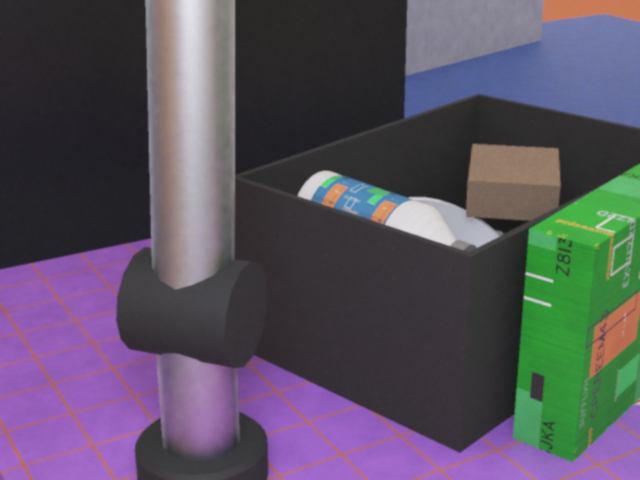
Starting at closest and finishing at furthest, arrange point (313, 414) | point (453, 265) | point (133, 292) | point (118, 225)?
point (133, 292) → point (453, 265) → point (313, 414) → point (118, 225)

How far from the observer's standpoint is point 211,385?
75.2 centimetres

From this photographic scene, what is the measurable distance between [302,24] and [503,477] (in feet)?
2.935

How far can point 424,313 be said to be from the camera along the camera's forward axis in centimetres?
82.4

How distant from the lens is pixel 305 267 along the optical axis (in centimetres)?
90.4

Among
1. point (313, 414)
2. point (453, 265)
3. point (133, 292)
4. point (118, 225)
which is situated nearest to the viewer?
point (133, 292)

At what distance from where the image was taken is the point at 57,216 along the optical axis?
1452mm

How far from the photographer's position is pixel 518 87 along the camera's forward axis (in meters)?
5.410

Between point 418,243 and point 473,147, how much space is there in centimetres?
29.0

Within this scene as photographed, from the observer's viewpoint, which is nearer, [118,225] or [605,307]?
[605,307]

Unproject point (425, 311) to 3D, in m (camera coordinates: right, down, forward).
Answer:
(0.082, 0.055, 0.823)

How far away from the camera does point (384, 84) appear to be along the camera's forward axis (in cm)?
164.6

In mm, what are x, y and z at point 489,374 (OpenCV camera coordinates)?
(135, 107, 844)

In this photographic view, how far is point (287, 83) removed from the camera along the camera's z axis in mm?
1560

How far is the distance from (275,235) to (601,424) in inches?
12.31

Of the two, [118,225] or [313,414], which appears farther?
[118,225]

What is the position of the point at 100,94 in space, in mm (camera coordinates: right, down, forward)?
(-294, -195, 1424)

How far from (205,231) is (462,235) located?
15.40 inches

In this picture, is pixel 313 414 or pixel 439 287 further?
pixel 313 414

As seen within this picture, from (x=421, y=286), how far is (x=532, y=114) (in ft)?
1.313

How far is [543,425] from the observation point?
836 millimetres

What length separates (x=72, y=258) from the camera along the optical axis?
1.199 m

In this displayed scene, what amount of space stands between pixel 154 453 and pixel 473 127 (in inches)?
22.86
